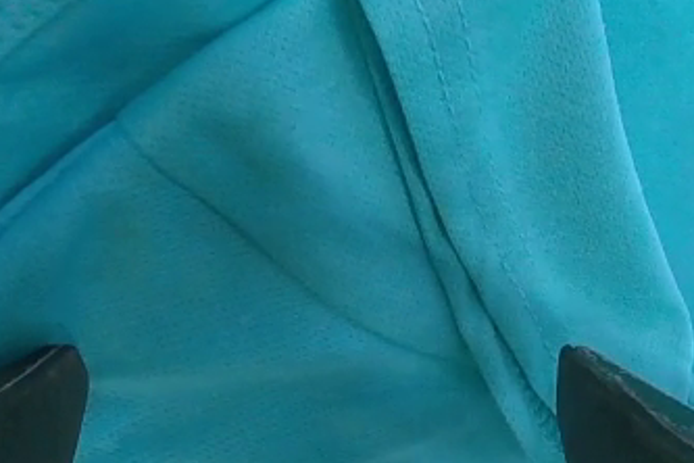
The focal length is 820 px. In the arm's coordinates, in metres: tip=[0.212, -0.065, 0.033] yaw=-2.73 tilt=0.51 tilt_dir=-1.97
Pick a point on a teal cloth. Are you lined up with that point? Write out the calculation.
Teal cloth: pixel (294, 117)
Spot straight below the gripper: (286, 310)
Offset right in the image ≈ 0.002 m
Offset up in the image ≈ 0.040 m
Image right, in the arm's axes = (cos(yaw), sin(yaw)) = (cos(-2.73), sin(-2.73)) = (-0.916, -0.400)
Image up, in the arm's axes = (-sin(yaw), cos(yaw)) = (0.400, -0.916)
Move = offset right × image right + offset up × image up = 0.002 × (-0.916, -0.400) + 0.040 × (0.400, -0.916) = (0.014, -0.037) m
New position = tip + move = (0.212, -0.065) + (0.014, -0.037) = (0.226, -0.102) m
Distance to move = √(0.014² + (-0.037)²) = 0.040 m
Lined up (within 0.02 m)? 0.040 ≥ 0.02, so no
